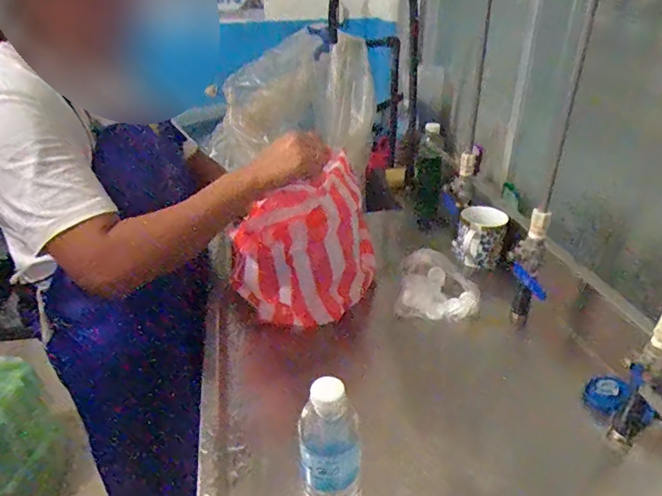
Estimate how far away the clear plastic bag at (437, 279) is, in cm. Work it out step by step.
Edge pixels: (396, 300), (480, 300)
Physical span ≈ 15.8 cm
Apparent span = 480 - 396 = 84 px
Focal length ≈ 480 px
Depth = focal length × physical span / apparent span = 480 × 15.8 / 84 = 90.3 cm
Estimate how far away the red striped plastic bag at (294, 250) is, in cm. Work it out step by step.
Edge pixels: (333, 154), (333, 323)
Physical span ≈ 28.7 cm
Apparent span = 323 - 154 = 169 px
Depth = focal length × physical span / apparent span = 480 × 28.7 / 169 = 81.5 cm
